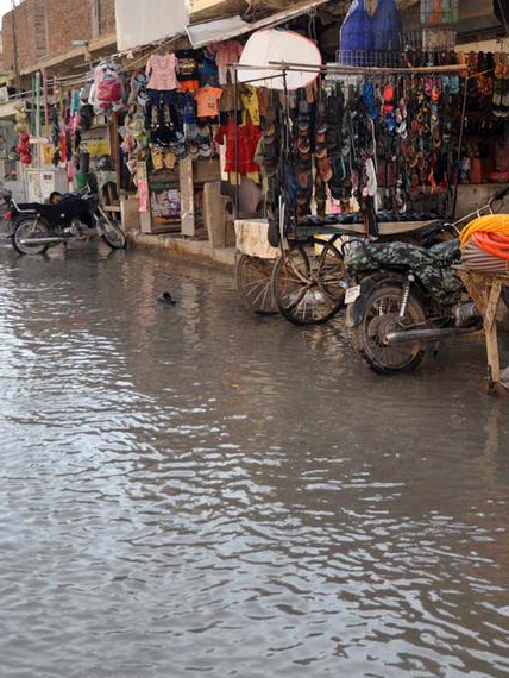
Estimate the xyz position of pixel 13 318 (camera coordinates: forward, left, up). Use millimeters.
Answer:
(10957, 2529, 219)

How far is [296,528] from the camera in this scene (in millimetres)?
4836

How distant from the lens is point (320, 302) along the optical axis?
405 inches

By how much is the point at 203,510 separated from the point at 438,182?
7003mm

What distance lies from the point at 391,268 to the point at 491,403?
4.62 ft

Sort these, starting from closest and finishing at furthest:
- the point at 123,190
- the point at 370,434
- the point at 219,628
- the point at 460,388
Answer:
the point at 219,628, the point at 370,434, the point at 460,388, the point at 123,190

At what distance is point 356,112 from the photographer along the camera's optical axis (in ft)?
33.1

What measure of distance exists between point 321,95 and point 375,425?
15.1 ft

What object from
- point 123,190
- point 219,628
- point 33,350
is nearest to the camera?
point 219,628

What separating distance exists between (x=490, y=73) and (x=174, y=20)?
638cm

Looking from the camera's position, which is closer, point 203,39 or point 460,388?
point 460,388

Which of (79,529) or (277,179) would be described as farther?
(277,179)

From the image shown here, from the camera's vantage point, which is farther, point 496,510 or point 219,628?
point 496,510

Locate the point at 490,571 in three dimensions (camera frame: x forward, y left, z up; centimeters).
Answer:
(431, -97, -95)

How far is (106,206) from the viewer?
879 inches

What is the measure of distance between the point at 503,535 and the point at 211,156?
45.2ft

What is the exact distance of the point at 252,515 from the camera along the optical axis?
501 cm

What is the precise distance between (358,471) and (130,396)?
2335 mm

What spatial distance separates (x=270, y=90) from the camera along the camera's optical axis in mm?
10530

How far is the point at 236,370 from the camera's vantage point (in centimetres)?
829

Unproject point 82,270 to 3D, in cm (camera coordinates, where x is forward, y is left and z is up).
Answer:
(1532, 253, 100)

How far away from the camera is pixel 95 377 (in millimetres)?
8091

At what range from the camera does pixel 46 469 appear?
5815mm
